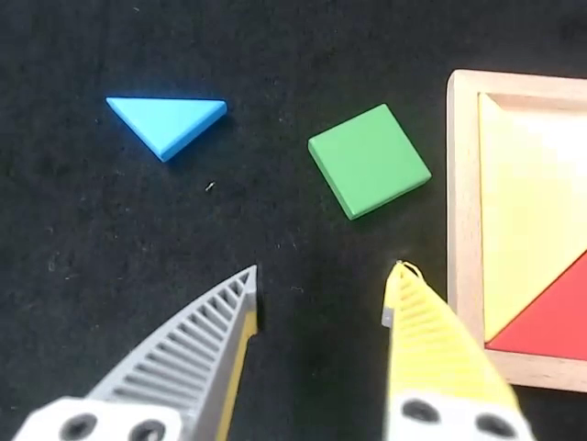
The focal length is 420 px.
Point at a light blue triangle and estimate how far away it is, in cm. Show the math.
Location: (169, 122)
Endpoints: (165, 161), (167, 98)
Span in the image = √((167 − 165)² + (161 − 98)²) = 63 px
Real span ≈ 2.6 cm
Distance from the camera = focal length × real span / span in the image = 420 × 2.6 / 63 = 17.3 cm
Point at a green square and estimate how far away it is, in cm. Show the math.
Location: (369, 158)
Endpoints: (327, 182), (408, 139)
Span in the image = √((408 − 327)² + (182 − 139)²) = 92 px
Real span ≈ 3.6 cm
Distance from the camera = focal length × real span / span in the image = 420 × 3.6 / 92 = 16.4 cm
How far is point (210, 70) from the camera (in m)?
0.178
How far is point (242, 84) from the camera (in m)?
0.177
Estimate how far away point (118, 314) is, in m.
0.153
